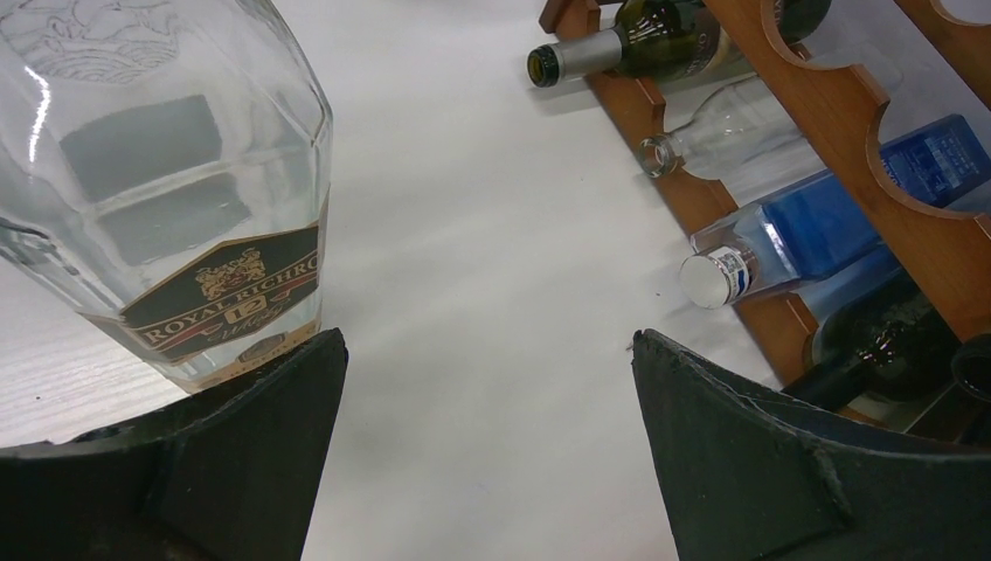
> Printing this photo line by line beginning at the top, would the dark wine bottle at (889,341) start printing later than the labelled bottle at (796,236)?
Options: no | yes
yes
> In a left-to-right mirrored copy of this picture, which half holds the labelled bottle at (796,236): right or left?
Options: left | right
left
